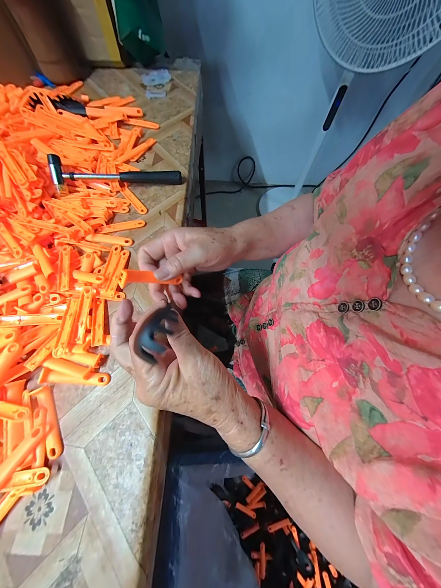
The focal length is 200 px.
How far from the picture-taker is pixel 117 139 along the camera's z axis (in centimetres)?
43.3

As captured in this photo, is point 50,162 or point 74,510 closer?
point 74,510

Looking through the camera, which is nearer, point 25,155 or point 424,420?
point 424,420

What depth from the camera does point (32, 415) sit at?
21.9 centimetres

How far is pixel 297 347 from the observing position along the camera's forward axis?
225 millimetres

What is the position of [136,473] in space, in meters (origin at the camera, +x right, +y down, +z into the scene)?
(-0.090, 0.191, 0.209)

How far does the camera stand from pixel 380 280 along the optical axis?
0.168 m

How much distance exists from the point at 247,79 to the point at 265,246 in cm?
100.7

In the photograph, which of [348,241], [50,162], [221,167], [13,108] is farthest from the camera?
[221,167]

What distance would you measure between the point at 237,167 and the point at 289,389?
5.100ft

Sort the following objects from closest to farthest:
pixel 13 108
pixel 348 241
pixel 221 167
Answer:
pixel 348 241 < pixel 13 108 < pixel 221 167

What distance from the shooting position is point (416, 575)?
126 mm

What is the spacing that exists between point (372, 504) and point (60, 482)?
28.7 cm

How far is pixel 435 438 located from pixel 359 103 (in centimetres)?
127.8

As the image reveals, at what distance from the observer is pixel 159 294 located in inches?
9.16

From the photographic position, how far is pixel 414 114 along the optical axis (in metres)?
0.168

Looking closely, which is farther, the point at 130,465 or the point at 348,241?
the point at 130,465

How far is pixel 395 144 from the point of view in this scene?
0.172 m

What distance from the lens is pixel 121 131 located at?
0.443 meters

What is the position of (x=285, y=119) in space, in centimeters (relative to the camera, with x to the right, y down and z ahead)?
(36.1, -97.2, 109.1)

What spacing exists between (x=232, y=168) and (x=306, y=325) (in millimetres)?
1500

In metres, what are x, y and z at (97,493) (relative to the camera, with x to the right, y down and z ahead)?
(-0.128, 0.206, 0.203)

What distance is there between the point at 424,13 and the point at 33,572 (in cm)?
116.1
